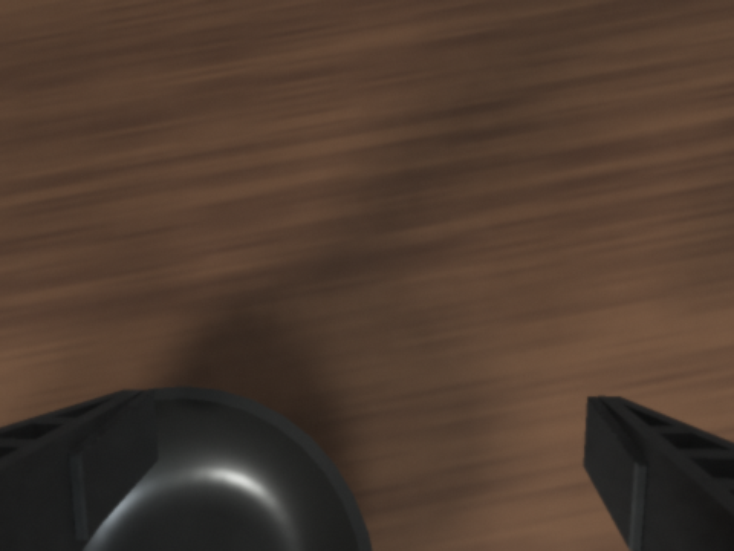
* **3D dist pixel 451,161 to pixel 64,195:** 12.4 centimeters.
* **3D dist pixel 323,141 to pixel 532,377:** 9.9 centimeters.
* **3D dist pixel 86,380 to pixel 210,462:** 4.8 centimeters.
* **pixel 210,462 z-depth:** 17.7 centimeters.
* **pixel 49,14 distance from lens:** 23.6 centimeters.
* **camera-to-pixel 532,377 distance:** 18.4 centimeters.
